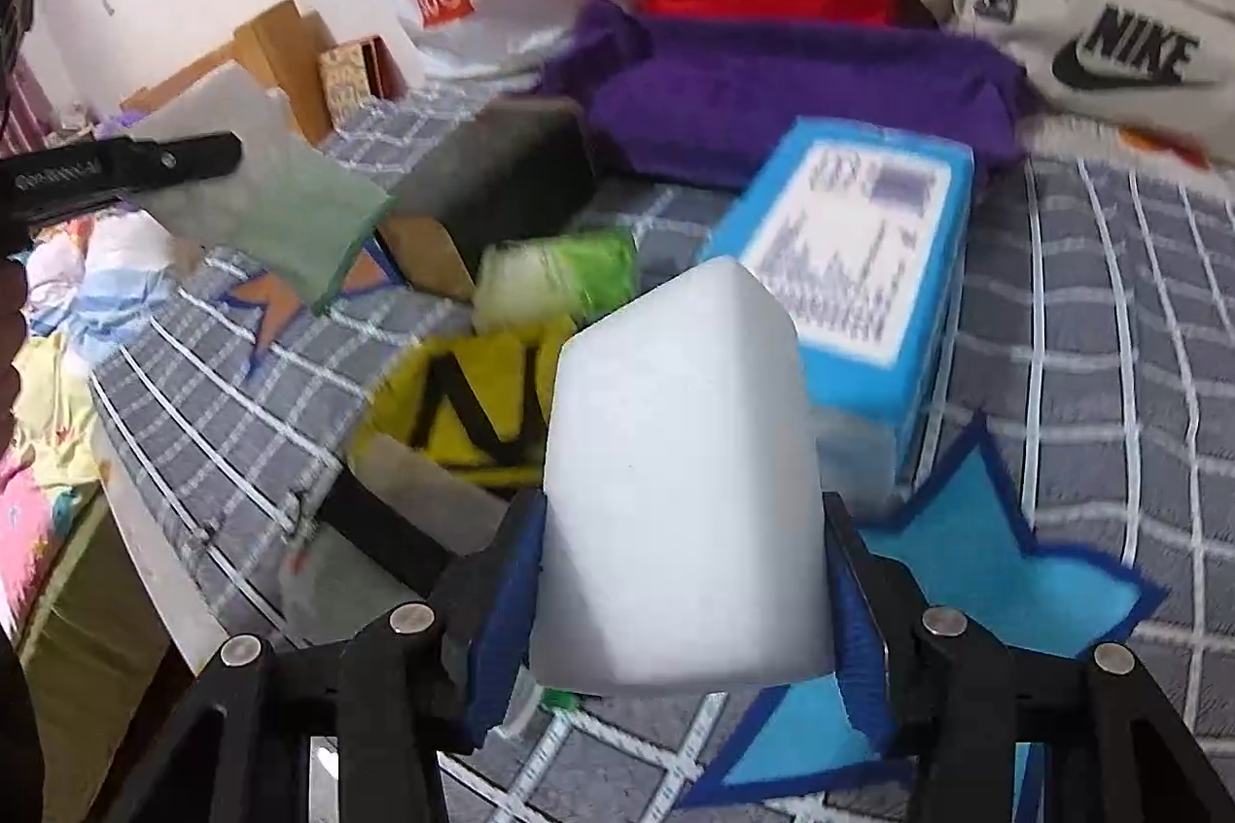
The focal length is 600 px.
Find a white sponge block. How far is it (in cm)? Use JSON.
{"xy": [685, 574], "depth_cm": 8.7}
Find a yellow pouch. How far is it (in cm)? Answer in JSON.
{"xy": [463, 398], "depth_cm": 23.7}
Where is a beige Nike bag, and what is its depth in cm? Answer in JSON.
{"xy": [1111, 35], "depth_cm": 29.7}
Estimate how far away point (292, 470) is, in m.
0.254
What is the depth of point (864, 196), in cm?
22.5
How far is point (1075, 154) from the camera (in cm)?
32.5
